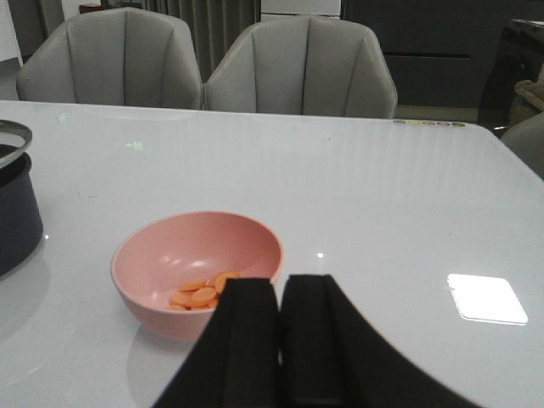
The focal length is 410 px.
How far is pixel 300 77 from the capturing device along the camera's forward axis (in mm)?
1065

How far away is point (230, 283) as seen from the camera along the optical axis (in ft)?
0.365

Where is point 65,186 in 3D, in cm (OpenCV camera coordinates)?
(-27.6, -1.2, 55.3)

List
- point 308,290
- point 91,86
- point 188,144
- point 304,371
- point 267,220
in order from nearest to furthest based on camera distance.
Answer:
point 304,371
point 308,290
point 267,220
point 188,144
point 91,86

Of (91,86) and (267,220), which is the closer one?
(267,220)

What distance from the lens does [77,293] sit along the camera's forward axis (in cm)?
37.0

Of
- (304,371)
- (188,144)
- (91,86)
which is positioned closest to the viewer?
(304,371)

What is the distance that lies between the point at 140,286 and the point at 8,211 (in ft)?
0.466

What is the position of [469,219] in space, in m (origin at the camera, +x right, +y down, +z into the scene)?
(0.227, 0.028, 0.489)

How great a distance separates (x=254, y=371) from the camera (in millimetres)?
80

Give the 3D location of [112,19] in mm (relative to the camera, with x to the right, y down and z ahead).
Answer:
(-421, -454, 1086)

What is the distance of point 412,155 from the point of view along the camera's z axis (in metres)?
0.660

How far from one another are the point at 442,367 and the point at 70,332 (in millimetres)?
285

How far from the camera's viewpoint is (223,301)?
10.2 centimetres

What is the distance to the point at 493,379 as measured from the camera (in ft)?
0.973

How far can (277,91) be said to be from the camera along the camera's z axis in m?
1.065

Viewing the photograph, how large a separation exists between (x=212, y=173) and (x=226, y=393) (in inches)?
20.81

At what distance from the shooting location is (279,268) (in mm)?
318

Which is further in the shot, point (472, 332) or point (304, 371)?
point (472, 332)

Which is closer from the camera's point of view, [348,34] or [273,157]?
[273,157]

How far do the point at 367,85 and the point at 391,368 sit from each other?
0.956 metres

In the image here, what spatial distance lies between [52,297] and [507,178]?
0.574m

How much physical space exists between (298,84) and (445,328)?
83.2 cm
